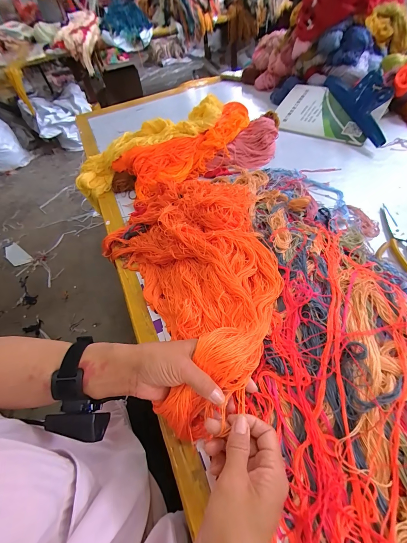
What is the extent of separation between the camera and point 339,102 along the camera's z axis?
768 mm

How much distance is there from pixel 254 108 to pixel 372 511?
1.29 metres

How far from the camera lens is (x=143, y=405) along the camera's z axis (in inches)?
24.34

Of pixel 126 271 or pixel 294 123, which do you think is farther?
pixel 294 123

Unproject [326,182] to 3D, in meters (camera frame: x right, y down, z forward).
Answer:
(0.307, -0.222, 0.600)

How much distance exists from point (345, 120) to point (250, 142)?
0.32 metres

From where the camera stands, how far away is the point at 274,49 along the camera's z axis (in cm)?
101.7

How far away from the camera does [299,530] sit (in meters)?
0.24

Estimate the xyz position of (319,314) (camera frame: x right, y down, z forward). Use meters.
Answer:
(0.172, 0.064, 0.358)

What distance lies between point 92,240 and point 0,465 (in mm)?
1575

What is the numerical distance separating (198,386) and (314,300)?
0.22m

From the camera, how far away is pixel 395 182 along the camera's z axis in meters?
0.58

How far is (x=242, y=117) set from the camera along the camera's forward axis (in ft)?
2.27

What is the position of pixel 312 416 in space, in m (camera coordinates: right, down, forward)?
(0.132, 0.175, 0.291)

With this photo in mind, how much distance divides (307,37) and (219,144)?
1.978ft

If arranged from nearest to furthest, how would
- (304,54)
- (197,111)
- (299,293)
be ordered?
(299,293)
(197,111)
(304,54)

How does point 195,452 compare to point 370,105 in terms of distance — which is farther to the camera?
point 370,105

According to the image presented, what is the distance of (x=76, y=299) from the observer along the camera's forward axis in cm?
134.3

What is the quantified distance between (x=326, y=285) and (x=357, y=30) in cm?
94.8

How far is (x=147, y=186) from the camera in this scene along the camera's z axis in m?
0.62

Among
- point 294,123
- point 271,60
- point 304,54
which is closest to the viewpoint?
point 294,123

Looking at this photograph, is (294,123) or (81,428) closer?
(81,428)

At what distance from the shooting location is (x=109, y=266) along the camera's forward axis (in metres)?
1.43
